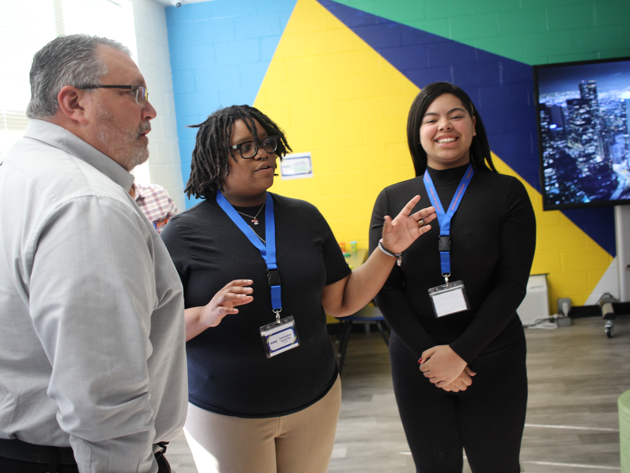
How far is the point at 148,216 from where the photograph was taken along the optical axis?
2.96 metres

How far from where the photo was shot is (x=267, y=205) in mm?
1457

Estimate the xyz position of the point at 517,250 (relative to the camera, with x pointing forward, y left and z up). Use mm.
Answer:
(1475, -630, -43)

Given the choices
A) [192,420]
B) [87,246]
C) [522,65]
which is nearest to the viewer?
[87,246]

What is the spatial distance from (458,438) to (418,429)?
122mm

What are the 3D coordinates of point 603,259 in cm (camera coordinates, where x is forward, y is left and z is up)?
(414, -252, -20)

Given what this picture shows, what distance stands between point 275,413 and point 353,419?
1.66 meters

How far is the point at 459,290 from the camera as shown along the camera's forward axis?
4.79 ft

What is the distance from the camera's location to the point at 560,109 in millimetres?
3755

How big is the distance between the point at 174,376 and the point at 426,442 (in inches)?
35.2

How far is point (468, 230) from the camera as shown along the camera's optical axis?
4.85 ft

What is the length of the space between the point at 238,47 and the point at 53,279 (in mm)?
3982

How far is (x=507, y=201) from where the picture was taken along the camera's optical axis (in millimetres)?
1491

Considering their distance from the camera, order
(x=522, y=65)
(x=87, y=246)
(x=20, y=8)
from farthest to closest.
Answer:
(x=522, y=65)
(x=20, y=8)
(x=87, y=246)

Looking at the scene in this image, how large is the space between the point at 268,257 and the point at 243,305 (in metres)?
0.15

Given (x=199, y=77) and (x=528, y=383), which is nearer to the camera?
(x=528, y=383)

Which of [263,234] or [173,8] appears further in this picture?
[173,8]

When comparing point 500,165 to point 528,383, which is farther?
point 500,165

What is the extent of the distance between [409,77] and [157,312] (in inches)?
148

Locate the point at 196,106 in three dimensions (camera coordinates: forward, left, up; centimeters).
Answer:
(438, 110, 120)

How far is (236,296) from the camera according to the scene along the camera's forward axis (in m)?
1.19

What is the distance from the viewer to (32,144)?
0.85 m

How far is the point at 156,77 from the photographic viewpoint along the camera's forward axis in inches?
162
